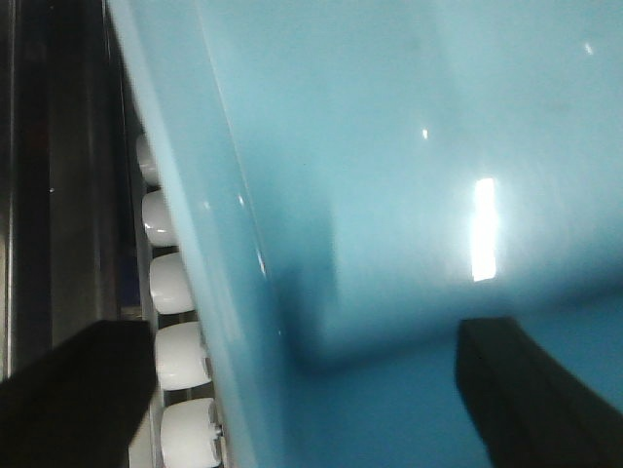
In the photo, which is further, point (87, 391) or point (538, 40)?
point (538, 40)

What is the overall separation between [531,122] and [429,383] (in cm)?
12.7

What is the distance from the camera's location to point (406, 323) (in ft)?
0.726

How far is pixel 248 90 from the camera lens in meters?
0.223

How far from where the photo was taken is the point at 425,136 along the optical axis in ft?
0.730

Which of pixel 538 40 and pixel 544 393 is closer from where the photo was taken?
pixel 544 393

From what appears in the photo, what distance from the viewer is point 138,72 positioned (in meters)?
0.134

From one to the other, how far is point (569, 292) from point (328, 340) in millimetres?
113

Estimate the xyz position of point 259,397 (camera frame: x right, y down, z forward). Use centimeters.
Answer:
(-1.2, 5.2, 13.7)

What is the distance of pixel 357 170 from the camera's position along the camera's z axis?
0.725 feet

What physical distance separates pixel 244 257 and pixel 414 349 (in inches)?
3.58

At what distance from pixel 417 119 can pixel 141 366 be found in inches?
6.50

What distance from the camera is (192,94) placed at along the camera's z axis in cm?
17.7

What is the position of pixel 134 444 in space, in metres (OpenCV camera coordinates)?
(-0.076, 0.106, 0.222)

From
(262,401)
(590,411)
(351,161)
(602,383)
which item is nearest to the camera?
(590,411)

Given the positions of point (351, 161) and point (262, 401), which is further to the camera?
point (351, 161)

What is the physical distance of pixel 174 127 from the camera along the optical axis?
0.143m

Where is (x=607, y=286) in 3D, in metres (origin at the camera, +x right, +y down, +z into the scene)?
(0.141, 0.034, 0.221)

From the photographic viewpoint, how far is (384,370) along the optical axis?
21.8 centimetres

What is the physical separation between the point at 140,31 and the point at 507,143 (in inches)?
6.53

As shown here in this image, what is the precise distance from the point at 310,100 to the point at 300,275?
8.0cm

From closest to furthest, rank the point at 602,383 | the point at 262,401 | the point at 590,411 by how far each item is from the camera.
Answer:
the point at 590,411 → the point at 262,401 → the point at 602,383

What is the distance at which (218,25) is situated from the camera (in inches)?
8.81
